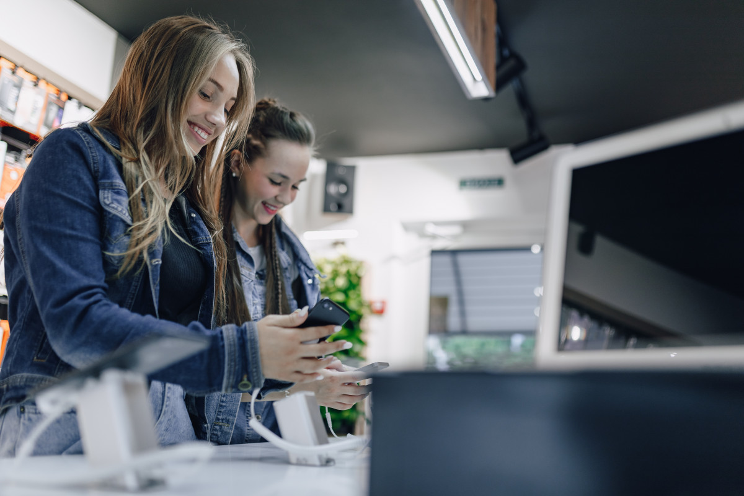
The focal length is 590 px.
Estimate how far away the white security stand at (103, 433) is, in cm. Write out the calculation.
Opposite edges: (38, 407), (152, 407)
True size: about 9.9 cm
Size in pixels = 152 - 38 = 114 px
Distance from the camera = focal length * true size / size in pixels = 590 * 9.9 / 114 = 51.2 cm
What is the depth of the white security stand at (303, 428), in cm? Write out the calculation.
Opposite edges: (296, 392), (318, 465)
True size: about 10.1 cm
Size in pixels = sqrt((318 - 296)^2 + (465 - 392)^2) = 76 px
Distance from the camera = focal length * true size / size in pixels = 590 * 10.1 / 76 = 78.4 cm
